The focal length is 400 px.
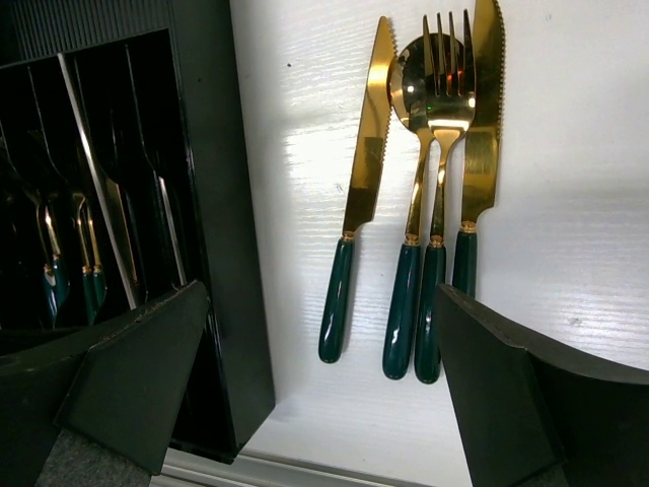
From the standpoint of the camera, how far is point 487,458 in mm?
97

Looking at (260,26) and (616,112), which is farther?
(260,26)

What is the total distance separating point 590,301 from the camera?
0.638 ft

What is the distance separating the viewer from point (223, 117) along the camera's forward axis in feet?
0.740

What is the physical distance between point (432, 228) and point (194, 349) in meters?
0.130

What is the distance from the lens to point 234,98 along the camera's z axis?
0.235m

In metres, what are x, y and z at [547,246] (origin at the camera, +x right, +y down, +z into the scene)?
(0.106, 0.003, 0.196)

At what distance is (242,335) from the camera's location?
0.808 ft

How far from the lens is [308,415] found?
27.7cm

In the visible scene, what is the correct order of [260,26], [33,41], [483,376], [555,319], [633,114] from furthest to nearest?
[33,41] → [260,26] → [555,319] → [633,114] → [483,376]

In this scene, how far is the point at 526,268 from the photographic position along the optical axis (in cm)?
20.2

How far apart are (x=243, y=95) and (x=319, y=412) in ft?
0.698

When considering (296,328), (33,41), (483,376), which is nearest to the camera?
(483,376)

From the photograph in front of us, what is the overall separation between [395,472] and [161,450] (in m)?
0.198

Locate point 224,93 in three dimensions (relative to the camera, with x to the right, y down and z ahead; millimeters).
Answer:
(-62, -84, 227)

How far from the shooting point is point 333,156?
22.6 centimetres

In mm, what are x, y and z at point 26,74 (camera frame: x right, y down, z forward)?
(-200, -108, 257)

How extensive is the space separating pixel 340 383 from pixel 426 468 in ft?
0.250

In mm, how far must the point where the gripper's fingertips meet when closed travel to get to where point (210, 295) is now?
91

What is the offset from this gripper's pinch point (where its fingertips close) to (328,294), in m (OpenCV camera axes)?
(0.003, 0.014, 0.092)

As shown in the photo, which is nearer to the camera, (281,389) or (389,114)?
(389,114)

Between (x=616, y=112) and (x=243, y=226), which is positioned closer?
(x=616, y=112)

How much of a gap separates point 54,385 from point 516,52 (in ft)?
0.680

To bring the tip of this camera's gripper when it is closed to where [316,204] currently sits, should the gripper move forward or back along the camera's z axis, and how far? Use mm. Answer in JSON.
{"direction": "forward", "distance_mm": 88}

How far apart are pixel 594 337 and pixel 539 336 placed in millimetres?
135

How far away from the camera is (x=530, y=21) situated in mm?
177

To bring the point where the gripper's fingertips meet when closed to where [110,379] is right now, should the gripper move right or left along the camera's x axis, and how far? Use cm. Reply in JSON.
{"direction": "left", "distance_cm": 4.3}
